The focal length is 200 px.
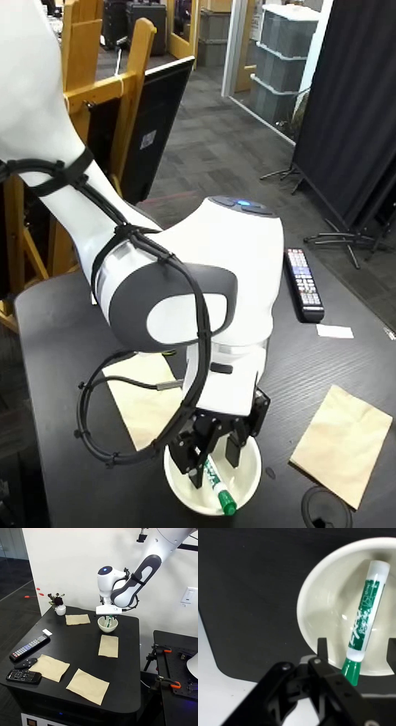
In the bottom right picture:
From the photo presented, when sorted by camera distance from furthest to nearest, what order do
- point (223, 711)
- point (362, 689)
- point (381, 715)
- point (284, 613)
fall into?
point (223, 711), point (362, 689), point (284, 613), point (381, 715)

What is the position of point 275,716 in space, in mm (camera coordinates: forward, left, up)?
(94, 10, -41)

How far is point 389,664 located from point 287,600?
5.26 inches

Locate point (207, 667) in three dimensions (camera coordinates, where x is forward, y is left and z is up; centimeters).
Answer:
(53.5, 22.3, -10.1)

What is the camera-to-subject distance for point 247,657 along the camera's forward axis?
1.028 feet

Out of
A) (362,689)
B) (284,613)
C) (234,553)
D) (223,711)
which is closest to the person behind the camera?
(234,553)

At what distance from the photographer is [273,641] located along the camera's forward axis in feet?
0.925

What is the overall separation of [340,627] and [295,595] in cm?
6.6

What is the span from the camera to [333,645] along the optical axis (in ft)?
0.619

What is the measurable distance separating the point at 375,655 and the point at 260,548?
0.157 meters

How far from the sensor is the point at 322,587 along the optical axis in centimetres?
16.8

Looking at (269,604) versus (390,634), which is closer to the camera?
(390,634)

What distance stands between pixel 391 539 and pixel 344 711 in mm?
113

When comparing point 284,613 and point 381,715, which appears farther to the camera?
point 284,613

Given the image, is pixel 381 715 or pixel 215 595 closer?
pixel 381 715

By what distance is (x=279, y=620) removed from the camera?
258 mm

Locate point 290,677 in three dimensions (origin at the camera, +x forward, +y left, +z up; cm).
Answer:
(11.1, 0.3, -2.7)

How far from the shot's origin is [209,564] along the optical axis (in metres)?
0.236

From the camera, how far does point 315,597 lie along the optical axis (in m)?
0.167

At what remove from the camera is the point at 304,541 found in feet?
0.636

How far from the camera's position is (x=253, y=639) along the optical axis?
0.289 metres

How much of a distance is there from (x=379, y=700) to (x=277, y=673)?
0.054m
